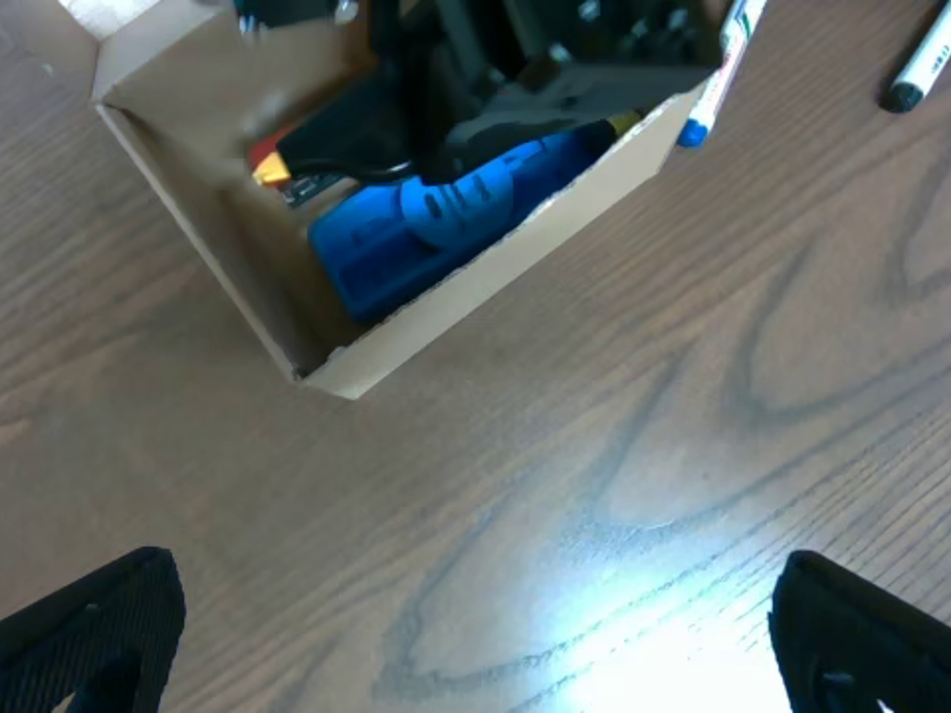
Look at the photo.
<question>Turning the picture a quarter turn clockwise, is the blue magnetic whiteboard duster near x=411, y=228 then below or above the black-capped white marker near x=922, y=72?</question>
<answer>above</answer>
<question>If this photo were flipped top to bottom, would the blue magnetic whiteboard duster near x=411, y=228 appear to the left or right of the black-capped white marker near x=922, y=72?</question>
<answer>left</answer>
